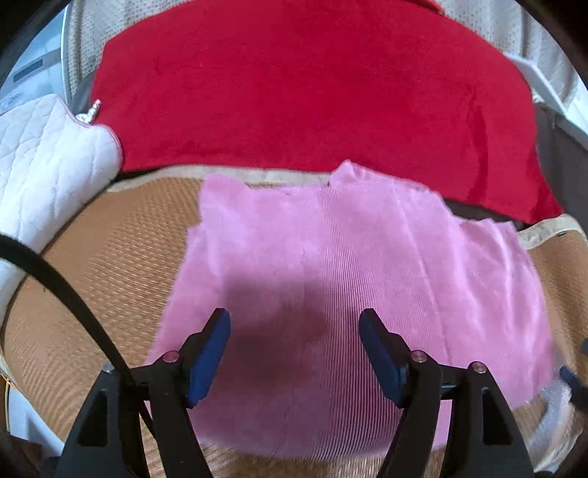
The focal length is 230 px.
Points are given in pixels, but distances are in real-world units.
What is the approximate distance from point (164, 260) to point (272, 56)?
0.331m

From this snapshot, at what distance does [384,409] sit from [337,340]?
0.054 metres

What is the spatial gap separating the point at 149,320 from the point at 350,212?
215 mm

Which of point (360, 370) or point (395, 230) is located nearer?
point (360, 370)

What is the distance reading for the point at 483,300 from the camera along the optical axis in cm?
15.2

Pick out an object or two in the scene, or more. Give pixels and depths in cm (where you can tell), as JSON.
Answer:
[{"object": "black strap", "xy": [63, 290]}, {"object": "woven tan mat", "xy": [110, 264], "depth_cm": 20.9}]

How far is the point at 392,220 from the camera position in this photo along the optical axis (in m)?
0.190

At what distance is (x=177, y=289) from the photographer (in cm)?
15.3

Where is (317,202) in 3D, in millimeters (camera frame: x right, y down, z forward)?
(22, -44, 212)

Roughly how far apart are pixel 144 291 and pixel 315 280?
0.174 m

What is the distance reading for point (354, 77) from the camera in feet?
0.881

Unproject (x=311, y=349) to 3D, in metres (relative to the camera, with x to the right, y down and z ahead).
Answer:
(0.010, 0.061, 0.129)

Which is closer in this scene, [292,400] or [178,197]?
[292,400]

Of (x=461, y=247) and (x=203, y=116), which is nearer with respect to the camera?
(x=461, y=247)

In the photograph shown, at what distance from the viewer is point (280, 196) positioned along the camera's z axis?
218 millimetres

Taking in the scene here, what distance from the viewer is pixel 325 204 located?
21.0cm

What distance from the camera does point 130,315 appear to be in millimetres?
174

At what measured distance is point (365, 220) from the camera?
19.5 cm
